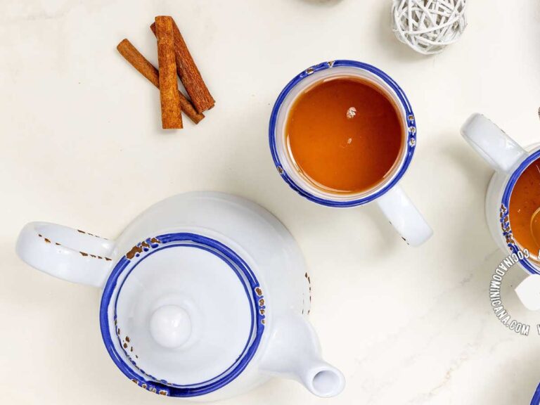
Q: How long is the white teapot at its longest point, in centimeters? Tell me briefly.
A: I'd guess 19.0 centimetres.
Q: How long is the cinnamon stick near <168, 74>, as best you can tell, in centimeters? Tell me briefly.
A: My estimate is 7.2 centimetres.
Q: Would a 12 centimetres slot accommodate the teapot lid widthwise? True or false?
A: true
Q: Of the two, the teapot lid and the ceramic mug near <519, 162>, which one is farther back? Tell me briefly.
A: The ceramic mug, by depth.
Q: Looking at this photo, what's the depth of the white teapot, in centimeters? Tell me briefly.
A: I'd say 48.1 centimetres.
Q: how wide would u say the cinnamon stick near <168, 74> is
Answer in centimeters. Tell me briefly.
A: Maybe 1.1 centimetres.
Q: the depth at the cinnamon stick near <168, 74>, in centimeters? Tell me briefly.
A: That's 58.3 centimetres.
